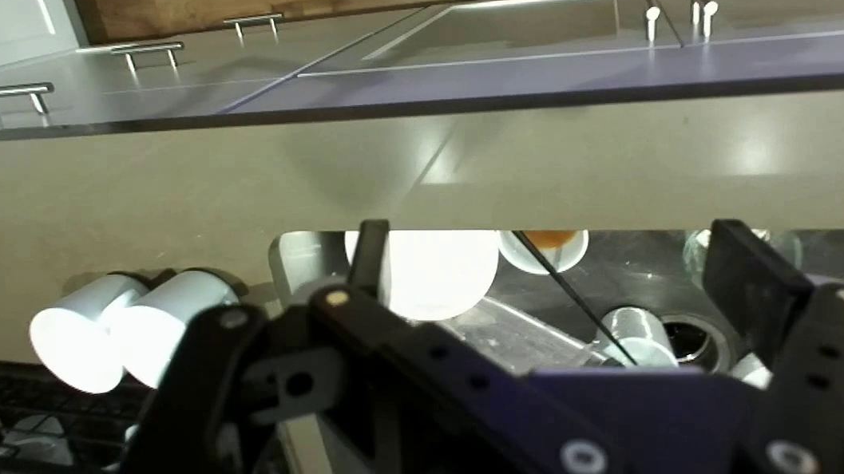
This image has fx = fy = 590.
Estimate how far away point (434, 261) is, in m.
0.609
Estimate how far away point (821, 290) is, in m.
0.120
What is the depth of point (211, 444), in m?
0.079
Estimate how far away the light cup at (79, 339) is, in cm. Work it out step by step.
Real size ~ 9.1 cm
Edges: (67, 383), (96, 279)
Size in pixels = sqrt((96 - 67)**2 + (383 - 279)**2) = 108 px
Depth = focal length * real size / size in pixels = 590 * 9.1 / 108 = 49.7 cm
